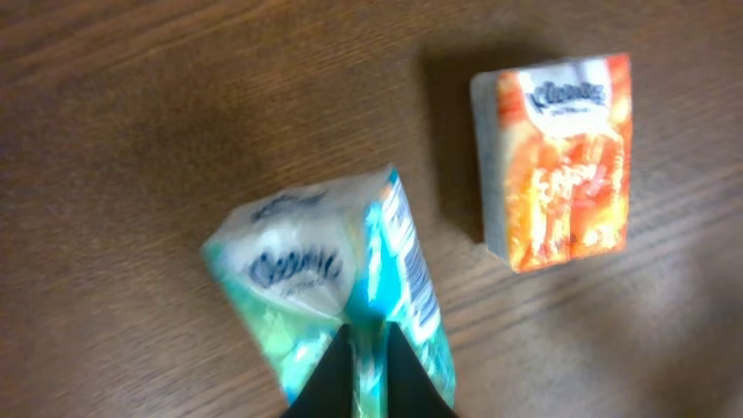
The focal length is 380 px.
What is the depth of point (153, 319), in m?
0.15
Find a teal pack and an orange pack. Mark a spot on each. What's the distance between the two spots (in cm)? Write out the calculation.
Teal pack: at (314, 254), depth: about 9.2 cm
Orange pack: at (553, 108), depth: about 13.2 cm
Difference across the image: about 9.1 cm
Depth difference = 13.2 - 9.2 = 4.0 cm
Straight-line distance = sqrt(difference across the image^2 + depth difference^2) = sqrt(9.1^2 + 4.0^2) = 9.9 cm
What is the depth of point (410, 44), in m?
0.15
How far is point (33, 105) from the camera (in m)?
0.13
